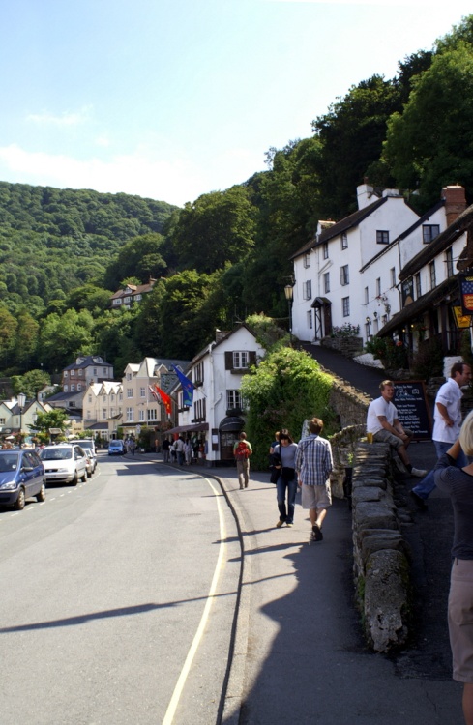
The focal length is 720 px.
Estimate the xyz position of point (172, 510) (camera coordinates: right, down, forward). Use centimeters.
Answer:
(-160, 372, 1806)

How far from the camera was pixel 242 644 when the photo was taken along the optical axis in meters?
6.34

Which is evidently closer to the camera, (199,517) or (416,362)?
(199,517)

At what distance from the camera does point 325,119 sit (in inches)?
2361

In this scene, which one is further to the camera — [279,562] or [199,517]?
[199,517]

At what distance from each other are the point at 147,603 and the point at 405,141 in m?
43.6

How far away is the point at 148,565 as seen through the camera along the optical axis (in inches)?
413

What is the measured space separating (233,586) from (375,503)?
210cm

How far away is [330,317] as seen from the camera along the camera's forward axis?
173ft

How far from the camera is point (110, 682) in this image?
5590 millimetres

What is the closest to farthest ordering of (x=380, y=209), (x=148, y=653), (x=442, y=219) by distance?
(x=148, y=653)
(x=442, y=219)
(x=380, y=209)

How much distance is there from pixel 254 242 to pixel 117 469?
4179 centimetres

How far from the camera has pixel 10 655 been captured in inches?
249

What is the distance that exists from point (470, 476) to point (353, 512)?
4.85 m

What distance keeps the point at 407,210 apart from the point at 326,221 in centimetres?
998

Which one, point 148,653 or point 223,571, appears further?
point 223,571

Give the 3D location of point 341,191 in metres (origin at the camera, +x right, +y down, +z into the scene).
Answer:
(8.71, -14.11, 59.50)

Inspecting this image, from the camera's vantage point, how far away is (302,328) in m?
57.4

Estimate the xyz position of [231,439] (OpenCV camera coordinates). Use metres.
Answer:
(-0.30, 4.82, 45.09)

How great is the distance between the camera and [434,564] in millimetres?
7852

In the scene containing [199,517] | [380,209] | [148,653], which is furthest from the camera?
[380,209]

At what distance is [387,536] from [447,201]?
3421 centimetres

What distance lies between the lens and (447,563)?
787 cm
